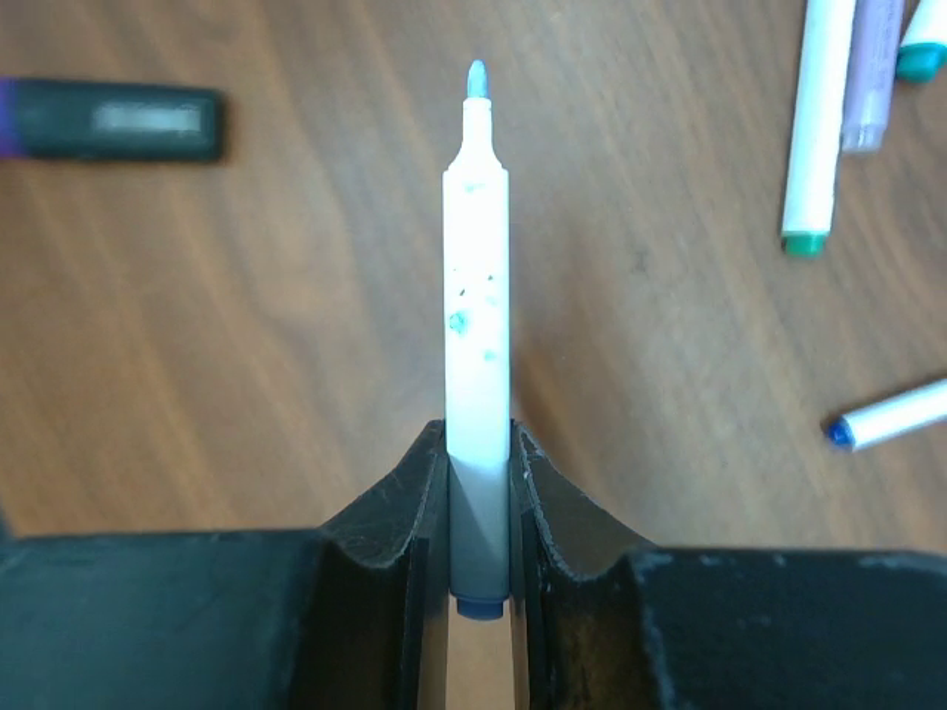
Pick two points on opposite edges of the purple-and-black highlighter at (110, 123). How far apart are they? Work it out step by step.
Physical span ≈ 2.5 cm
Opposite edges: (110, 158), (112, 83)
Span in pixels = sqrt((112 - 110)^2 + (158 - 83)^2) = 75 px
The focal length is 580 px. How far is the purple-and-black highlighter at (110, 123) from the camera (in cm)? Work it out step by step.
Depth = focal length * physical span / span in pixels = 580 * 2.5 / 75 = 19.3 cm
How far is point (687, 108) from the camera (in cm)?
18.0
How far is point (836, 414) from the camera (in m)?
0.187
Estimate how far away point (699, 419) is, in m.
0.194
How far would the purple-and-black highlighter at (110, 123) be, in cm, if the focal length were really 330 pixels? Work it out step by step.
Depth = focal length * physical span / span in pixels = 330 * 2.5 / 75 = 11.0 cm
